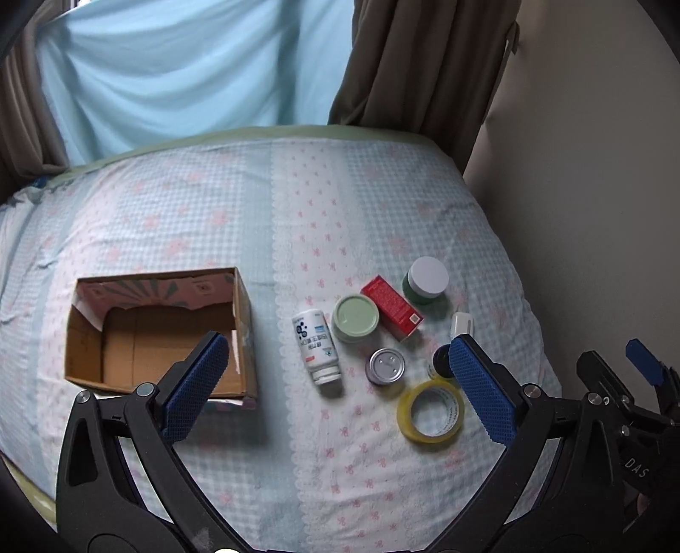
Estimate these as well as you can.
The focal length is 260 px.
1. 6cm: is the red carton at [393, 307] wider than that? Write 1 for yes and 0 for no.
0
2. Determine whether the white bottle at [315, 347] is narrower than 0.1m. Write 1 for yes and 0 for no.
1
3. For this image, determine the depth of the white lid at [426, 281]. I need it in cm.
Looks like 40.3cm.
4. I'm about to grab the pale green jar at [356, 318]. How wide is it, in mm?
Approximately 70mm.
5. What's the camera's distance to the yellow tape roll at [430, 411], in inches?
13.2in or so.
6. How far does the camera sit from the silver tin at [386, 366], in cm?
Roughly 34.2cm.
